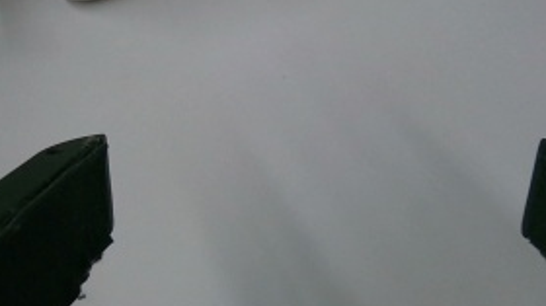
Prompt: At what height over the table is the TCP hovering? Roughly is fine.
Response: The drop is 4 inches.

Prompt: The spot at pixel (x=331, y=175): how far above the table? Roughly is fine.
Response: It's 0 inches up.

